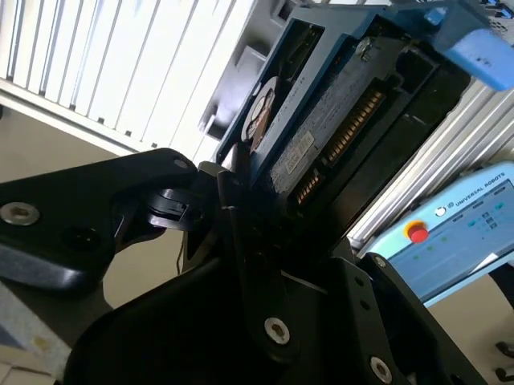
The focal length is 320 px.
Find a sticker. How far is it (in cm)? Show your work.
Position in the image: (295, 156)
Edge pixels: (286, 169), (310, 134)
Apparent size = sqrt((310 - 286)**2 + (169 - 134)**2) = 42 px
True size ~ 1.5 cm
Depth = focal length * true size / apparent size = 320 * 1.5 / 42 = 11.4 cm
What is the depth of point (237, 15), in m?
0.39
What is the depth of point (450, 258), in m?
0.56
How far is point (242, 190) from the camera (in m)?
0.12
